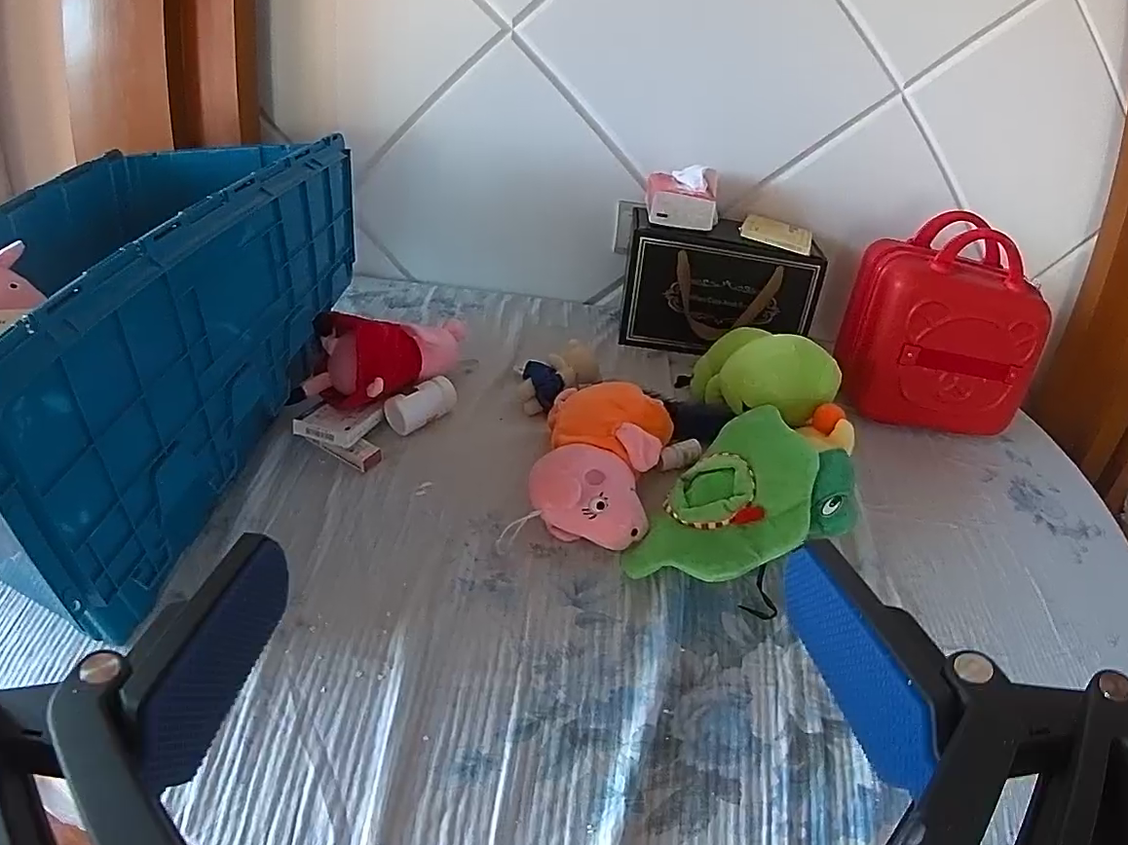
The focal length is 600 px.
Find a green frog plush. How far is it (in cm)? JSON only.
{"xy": [767, 372], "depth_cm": 63.8}
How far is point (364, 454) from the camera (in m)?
0.617
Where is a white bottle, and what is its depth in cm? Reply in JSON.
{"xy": [421, 406], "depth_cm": 67.4}
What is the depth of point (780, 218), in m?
0.884
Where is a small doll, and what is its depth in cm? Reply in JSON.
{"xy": [552, 377], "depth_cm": 72.9}
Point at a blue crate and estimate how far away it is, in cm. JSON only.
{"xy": [143, 391], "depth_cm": 37.4}
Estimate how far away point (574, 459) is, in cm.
57.2
